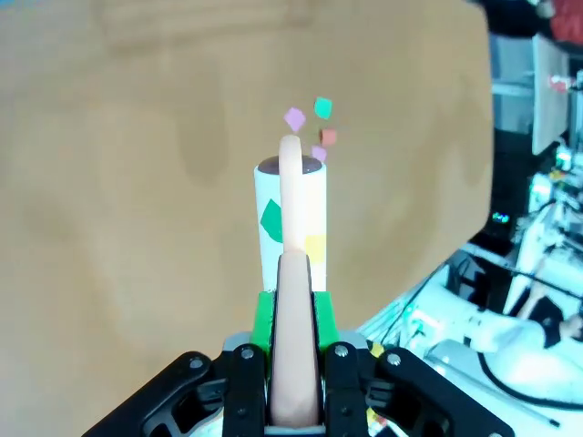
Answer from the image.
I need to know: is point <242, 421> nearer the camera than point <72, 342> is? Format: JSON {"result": true}
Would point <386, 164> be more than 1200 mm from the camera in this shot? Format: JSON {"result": false}
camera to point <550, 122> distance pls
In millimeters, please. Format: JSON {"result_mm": 1416}
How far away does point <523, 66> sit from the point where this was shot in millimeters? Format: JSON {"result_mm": 2909}
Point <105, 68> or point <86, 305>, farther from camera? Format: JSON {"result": "point <86, 305>"}
